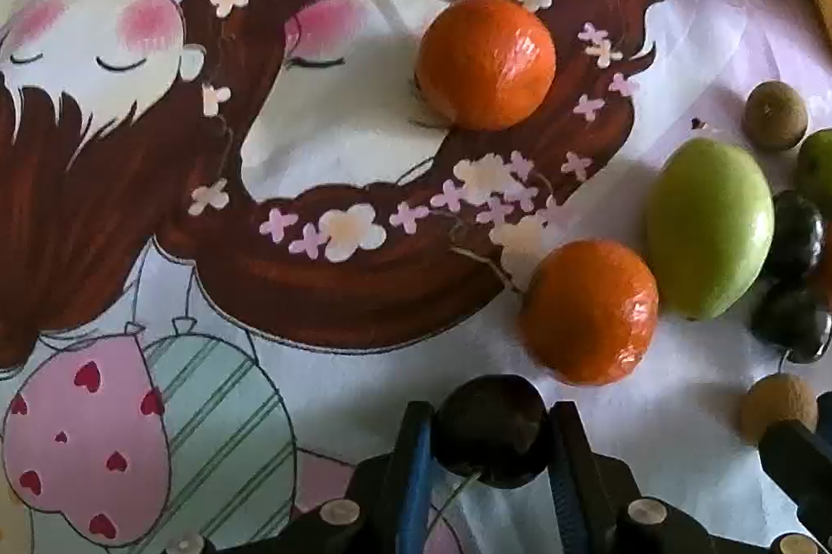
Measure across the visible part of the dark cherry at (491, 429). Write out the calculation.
True size ~ 2.7 cm
Opposite edges: (491, 374), (491, 486)
Size in pixels = 486 - 374 = 112 px
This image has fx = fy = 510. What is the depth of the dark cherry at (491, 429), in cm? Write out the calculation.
Distance = focal length * true size / size in pixels = 510 * 2.7 / 112 = 12.3 cm
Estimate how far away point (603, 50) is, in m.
0.167
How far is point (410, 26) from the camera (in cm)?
15.5
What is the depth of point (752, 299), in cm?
15.4
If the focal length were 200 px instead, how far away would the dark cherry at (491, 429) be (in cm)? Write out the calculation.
Distance = focal length * true size / size in pixels = 200 * 2.7 / 112 = 4.8 cm
